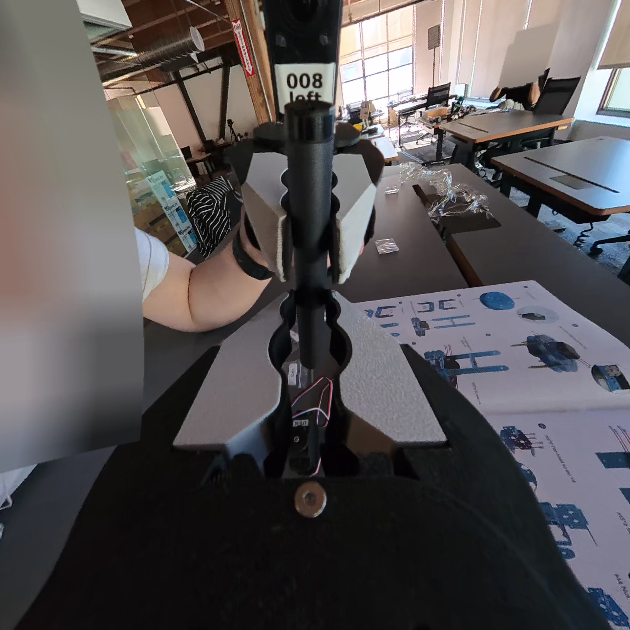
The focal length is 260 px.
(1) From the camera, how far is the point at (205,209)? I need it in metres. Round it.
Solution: 1.98
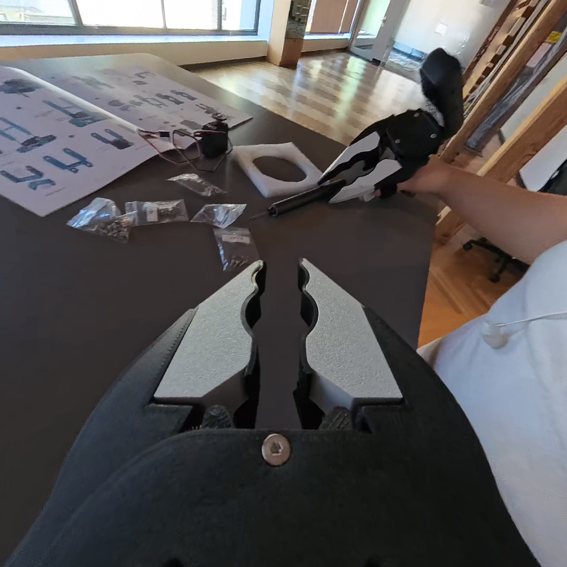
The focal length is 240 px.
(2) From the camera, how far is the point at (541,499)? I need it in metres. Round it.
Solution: 0.15
